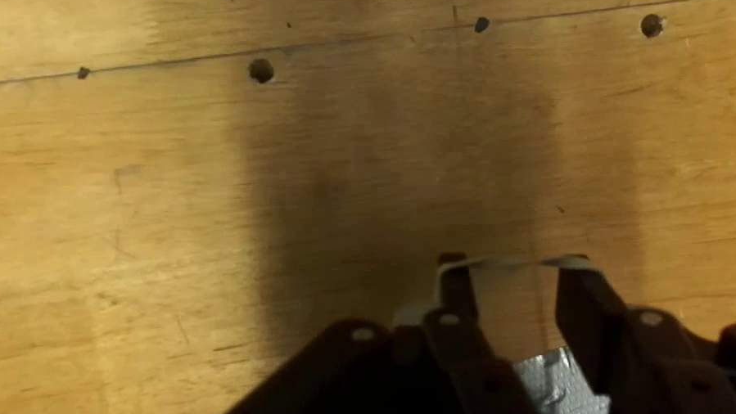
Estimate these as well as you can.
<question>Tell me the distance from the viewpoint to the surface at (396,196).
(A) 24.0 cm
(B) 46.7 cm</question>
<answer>A</answer>
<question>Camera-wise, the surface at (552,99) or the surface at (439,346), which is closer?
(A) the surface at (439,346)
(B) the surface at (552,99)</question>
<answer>A</answer>
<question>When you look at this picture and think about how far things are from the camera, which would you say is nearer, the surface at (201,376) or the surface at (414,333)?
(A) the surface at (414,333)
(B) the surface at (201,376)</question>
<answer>A</answer>
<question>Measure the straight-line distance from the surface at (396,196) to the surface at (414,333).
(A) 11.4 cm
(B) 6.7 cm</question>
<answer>A</answer>
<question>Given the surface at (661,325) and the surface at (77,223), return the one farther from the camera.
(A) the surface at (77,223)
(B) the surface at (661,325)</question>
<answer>A</answer>
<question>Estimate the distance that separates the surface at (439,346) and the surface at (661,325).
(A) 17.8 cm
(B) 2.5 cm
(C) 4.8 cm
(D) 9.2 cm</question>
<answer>C</answer>
